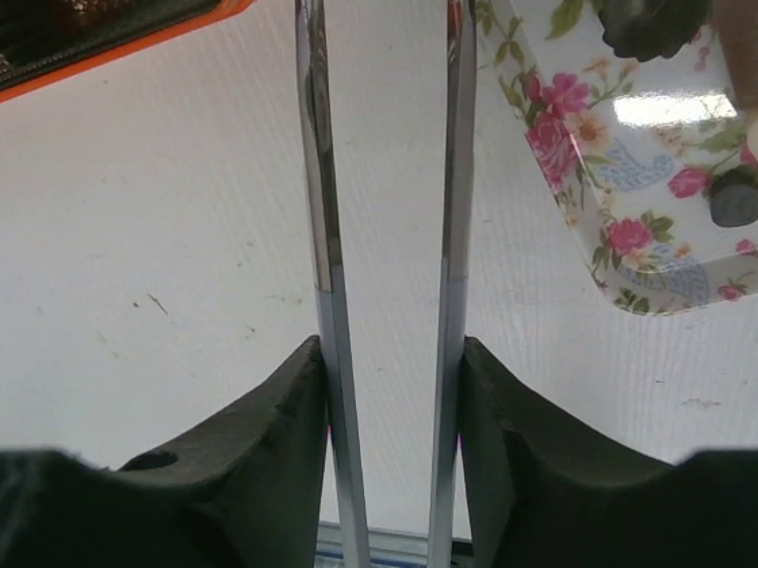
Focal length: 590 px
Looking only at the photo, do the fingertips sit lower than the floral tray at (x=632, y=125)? Yes.
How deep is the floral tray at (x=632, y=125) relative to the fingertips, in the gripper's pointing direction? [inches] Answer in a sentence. The along-axis distance from the fingertips to the floral tray at (x=632, y=125) works out to 3.4 inches.
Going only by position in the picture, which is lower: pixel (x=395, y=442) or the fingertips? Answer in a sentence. Pixel (x=395, y=442) is lower in the picture.
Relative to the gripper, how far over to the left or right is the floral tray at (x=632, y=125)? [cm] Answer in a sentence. Measured sideways from the fingers, the position of the floral tray at (x=632, y=125) is 8.2 centimetres right.
